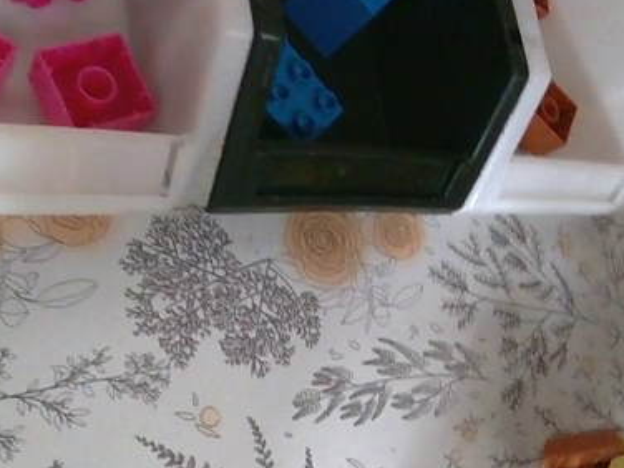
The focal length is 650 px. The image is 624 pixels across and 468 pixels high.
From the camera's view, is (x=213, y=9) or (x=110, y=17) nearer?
(x=213, y=9)

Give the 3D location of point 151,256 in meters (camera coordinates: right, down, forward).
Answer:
(-0.060, 0.008, 0.239)

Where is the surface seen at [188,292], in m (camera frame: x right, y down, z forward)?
(-0.047, 0.022, 0.243)

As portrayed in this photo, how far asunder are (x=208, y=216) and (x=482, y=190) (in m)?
0.118

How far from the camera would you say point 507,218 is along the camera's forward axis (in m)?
0.349

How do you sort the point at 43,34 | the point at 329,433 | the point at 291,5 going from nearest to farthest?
the point at 43,34 < the point at 329,433 < the point at 291,5

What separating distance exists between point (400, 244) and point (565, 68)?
153mm

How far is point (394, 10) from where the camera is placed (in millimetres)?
306

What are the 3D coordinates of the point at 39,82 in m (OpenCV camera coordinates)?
(-0.091, -0.051, 0.213)

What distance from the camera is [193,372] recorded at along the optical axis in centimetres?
23.6

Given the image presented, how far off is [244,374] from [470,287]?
13.1cm

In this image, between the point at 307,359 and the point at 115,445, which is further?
the point at 307,359

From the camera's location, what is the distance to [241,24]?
0.622 feet

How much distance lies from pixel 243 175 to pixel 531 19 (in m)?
0.137

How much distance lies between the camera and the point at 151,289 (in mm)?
236

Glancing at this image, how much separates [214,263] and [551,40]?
0.804ft

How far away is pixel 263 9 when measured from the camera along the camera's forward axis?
0.194 meters

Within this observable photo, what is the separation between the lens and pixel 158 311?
0.771ft

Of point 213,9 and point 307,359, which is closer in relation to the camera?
point 213,9

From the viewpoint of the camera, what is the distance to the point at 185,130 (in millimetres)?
208

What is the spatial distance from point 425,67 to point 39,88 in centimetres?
16.1

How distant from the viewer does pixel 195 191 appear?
21.4 centimetres

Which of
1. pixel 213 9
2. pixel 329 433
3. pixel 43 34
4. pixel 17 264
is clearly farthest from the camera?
pixel 329 433
